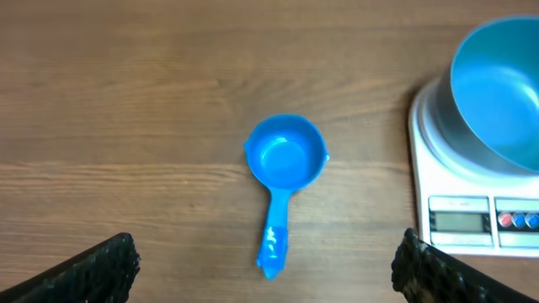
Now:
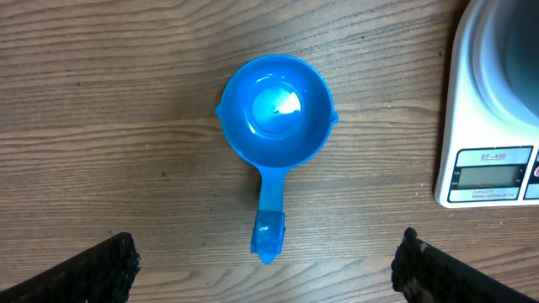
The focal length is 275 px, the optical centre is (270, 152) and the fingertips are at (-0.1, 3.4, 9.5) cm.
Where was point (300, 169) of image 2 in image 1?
[302, 210]
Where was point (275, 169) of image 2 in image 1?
[282, 190]
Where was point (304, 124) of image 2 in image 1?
[305, 162]
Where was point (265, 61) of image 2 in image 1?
[280, 119]
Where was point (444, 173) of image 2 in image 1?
[421, 217]
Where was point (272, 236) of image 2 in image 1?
[276, 251]
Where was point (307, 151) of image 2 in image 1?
[308, 178]
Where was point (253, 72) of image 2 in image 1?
[271, 125]
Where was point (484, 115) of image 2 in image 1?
[442, 170]
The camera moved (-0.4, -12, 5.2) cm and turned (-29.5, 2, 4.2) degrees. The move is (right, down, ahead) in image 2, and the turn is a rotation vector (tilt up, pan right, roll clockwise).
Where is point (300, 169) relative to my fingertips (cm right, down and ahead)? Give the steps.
Same point in image 1: (302, 210)
Lens distortion: small
Corrected for the turn = (302, 210) rotated by (29.5, -2, -4.2) degrees = (292, 63)
Parallax in y = 63 - 169 = -106 px
Pixels from centre = 63 - 152 = -89 px
Depth = (focal length × move down - pixels from centre × move ahead) / parallax = (275 × (-12) - (-89) × 5.2) / (-106) = (-3300 - (-462.8)) / (-106) = -2837.2 / (-106) = 26.8 cm
Right of the camera = (x - centre x) × depth / focal length = (300 - 270) × 26.8 / 275 = 2.9 cm
Down from the camera = (y - centre y) × depth / focal length = (169 - 152) × 26.8 / 275 = 1.7 cm
From the fingertips = (right, down, depth) - fingertips = (2.9, 1.7, 26.8) - (-0.1, 3.4, 9.5) = (3.0, -1.7, 17.3) cm
Between the fingers? no
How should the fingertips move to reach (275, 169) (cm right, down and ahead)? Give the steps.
Same point in image 1: (282, 190)
Lens distortion: small
Corrected for the turn = (282, 190) rotated by (29.5, -2, -4.2) degrees = (270, 42)
Parallax in y = 42 - 169 = -127 px
Pixels from centre = 42 - 152 = -110 px
Depth = (focal length × move down - pixels from centre × move ahead) / parallax = (275 × (-12) - (-110) × 5.2) / (-127) = (-3300 - (-572)) / (-127) = -2728 / (-127) = 21.5 cm
Right of the camera = (x - centre x) × depth / focal length = (275 - 270) × 21.5 / 275 = 0.4 cm
Down from the camera = (y - centre y) × depth / focal length = (169 - 152) × 21.5 / 275 = 1.3 cm
From the fingertips = (right, down, depth) - fingertips = (0.4, 1.3, 21.5) - (-0.1, 3.4, 9.5) = (0.5, -2.1, 12.0) cm
Between the fingers? no
